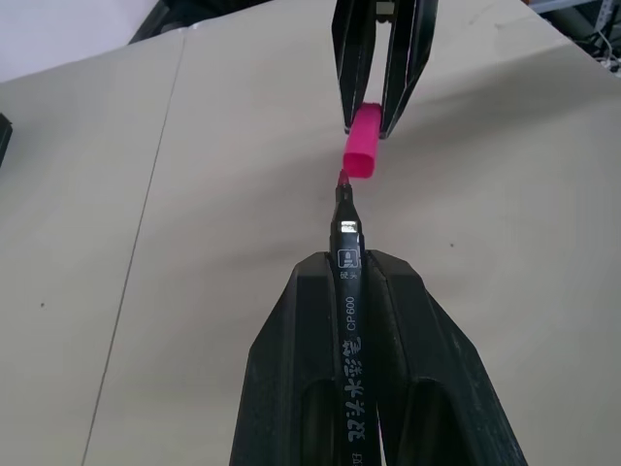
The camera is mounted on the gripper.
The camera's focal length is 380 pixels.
the marker at pixel x=345, y=292 depth:
8.4 cm
sensor-to-spot at x=364, y=90 distance:
15.2 cm
viewer distance to the spot at x=379, y=388:
6.9 cm
the spot at x=181, y=138 camera range:
38.7 cm
Euclidean the spot at x=545, y=34–the marker at pixel x=345, y=292:
37.6 cm
depth at the spot at x=541, y=39:
33.5 cm
the spot at x=399, y=268 range from camera:
8.2 cm
the spot at x=474, y=137 vs the spot at x=545, y=34 nearer camera:
the spot at x=474, y=137
